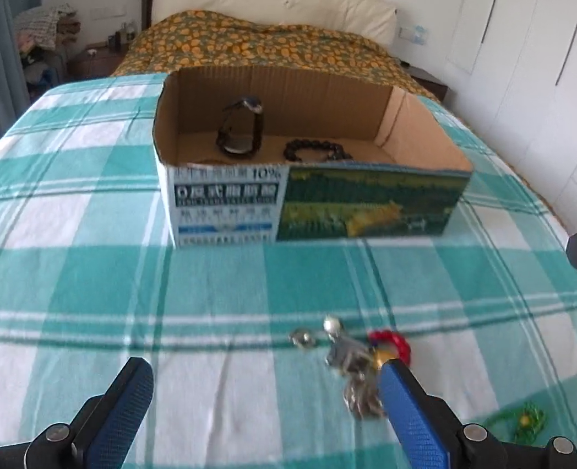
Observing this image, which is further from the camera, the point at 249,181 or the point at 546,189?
the point at 546,189

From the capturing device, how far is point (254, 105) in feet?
1.12

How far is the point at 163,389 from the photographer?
7.24 inches

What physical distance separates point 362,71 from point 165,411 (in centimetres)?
207.6

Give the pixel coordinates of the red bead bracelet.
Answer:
[390,338]

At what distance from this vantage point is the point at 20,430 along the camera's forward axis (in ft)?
0.45

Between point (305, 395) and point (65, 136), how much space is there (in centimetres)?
44.5

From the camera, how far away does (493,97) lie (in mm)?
2033

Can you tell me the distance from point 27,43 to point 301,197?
6.988ft

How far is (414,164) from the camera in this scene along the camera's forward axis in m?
0.40

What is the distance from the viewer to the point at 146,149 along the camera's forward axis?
0.38 meters

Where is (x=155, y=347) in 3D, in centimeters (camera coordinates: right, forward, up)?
(-8.8, 20.4, -7.4)

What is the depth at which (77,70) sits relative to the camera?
5.803 feet

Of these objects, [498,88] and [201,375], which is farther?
[498,88]

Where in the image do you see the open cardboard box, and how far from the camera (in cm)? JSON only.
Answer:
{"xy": [310, 205], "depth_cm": 27.2}

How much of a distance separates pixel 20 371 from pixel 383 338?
0.858ft

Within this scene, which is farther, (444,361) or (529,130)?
(529,130)

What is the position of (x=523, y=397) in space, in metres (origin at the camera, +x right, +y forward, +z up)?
(0.205, 0.214, -0.130)

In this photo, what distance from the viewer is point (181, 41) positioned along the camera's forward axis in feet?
5.39
